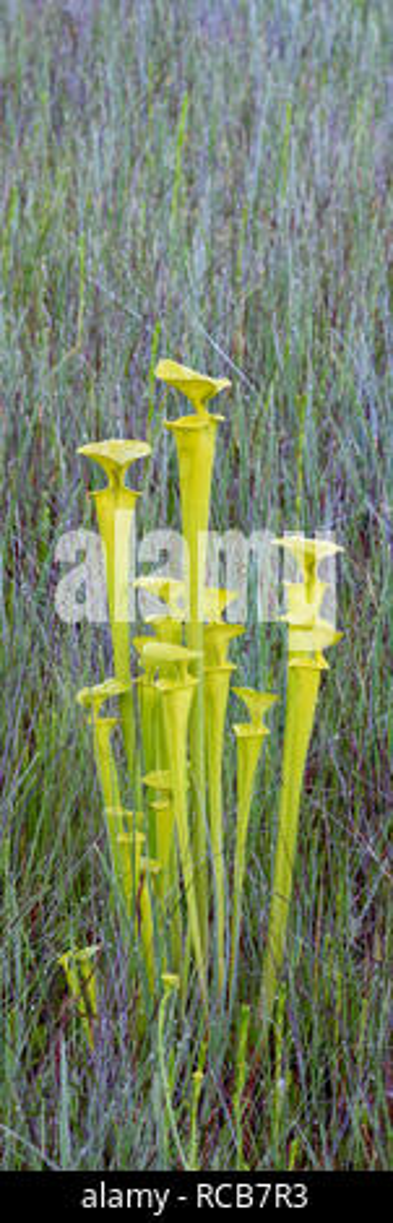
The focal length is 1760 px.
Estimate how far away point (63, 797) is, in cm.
205.4
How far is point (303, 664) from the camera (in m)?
1.726
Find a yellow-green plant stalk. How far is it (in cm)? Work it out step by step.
Position in the image: (193, 534)
Endpoints: (193, 373), (204, 945)
Size in the image = sqrt((204 - 193)**2 + (945 - 373)**2) = 572 px
Actual size ~ 55.0 cm
Depth = focal length * actual size / size in the image = 1760 * 55.0 / 572 = 169.2 cm
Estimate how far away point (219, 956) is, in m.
1.782
